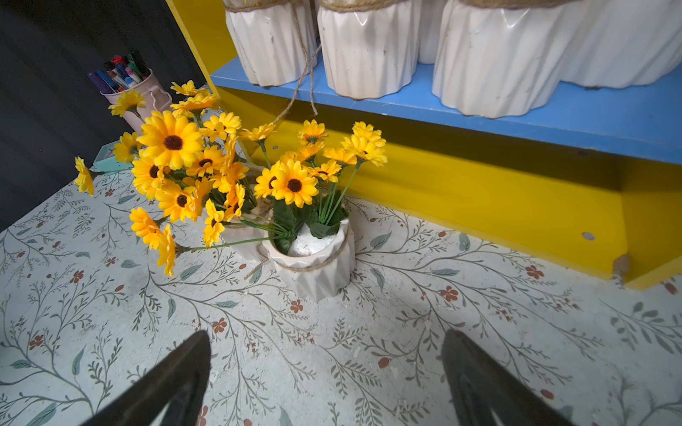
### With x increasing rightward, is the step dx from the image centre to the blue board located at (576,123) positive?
Yes

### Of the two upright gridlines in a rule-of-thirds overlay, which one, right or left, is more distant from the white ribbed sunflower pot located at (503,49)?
Left

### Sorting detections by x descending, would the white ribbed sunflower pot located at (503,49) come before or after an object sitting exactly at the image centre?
Before

